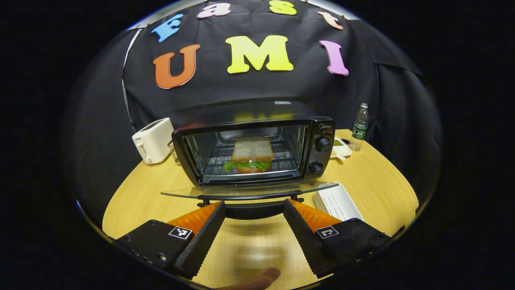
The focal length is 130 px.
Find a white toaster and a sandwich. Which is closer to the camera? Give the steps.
White toaster: pixel (153, 137), depth: about 36.6 cm
Sandwich: pixel (252, 153), depth: about 29.6 cm
Comparison: 29.6 < 36.6
Closer: sandwich
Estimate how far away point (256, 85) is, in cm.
56.5
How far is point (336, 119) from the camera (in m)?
0.65
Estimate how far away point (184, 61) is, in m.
0.44
